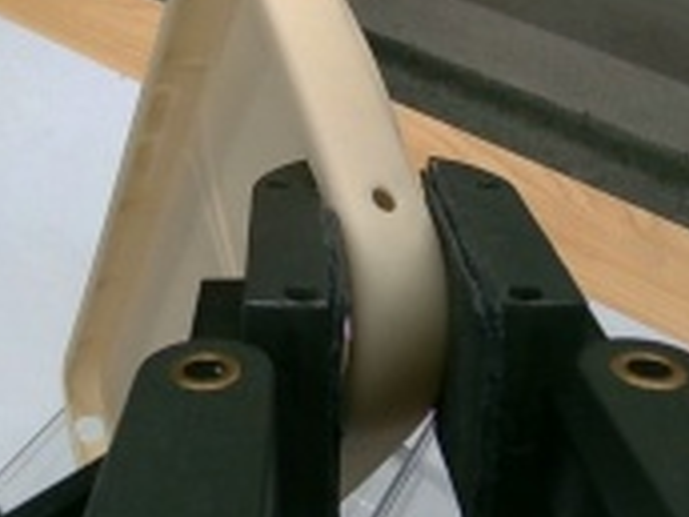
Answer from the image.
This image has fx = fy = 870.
Need to know if point 542,114 is further from the camera than point 6,82.

Yes.

So is point 50,362 further from the camera than 0.18m, would you say?

Yes.

Looking at this photo, what's the depth of point 534,82?

1.58m.

Judging from the image, how far is point 542,114 from point 358,10?

0.42m.

What is the depth value of point 358,10?

1.67m.

